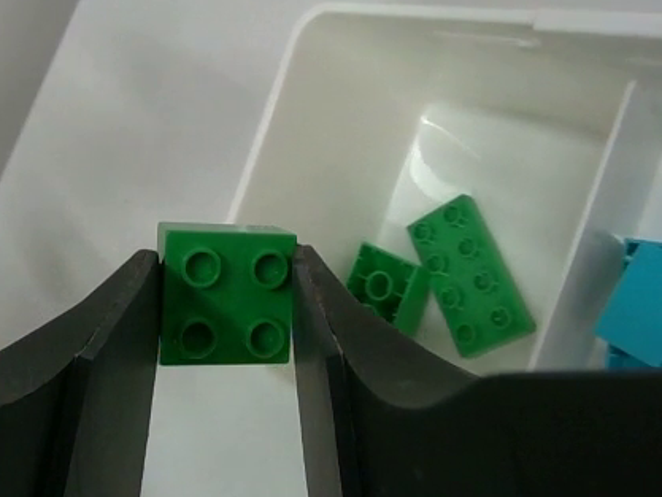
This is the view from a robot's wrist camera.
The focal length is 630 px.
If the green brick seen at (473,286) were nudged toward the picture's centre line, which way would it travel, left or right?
Left.
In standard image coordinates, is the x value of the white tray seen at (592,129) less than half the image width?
No.
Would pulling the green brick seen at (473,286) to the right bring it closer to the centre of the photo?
No.
